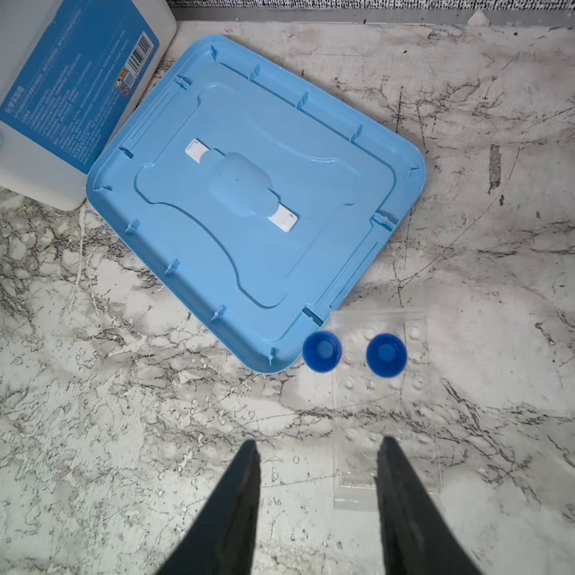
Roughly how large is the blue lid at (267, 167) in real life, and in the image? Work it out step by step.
Physical span ≈ 25.2 cm
Edge pixels: (172, 292), (325, 92)
Span in pixels = sqrt((325 - 172)^2 + (292 - 92)^2) = 252 px
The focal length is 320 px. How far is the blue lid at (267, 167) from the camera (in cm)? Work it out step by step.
Distance = focal length * physical span / span in pixels = 320 * 25.2 / 252 = 32.0 cm
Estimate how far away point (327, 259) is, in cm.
30.1
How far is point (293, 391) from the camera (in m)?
0.29
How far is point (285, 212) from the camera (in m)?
0.32
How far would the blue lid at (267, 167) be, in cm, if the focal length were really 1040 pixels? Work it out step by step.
Distance = focal length * physical span / span in pixels = 1040 * 25.2 / 252 = 104.0 cm
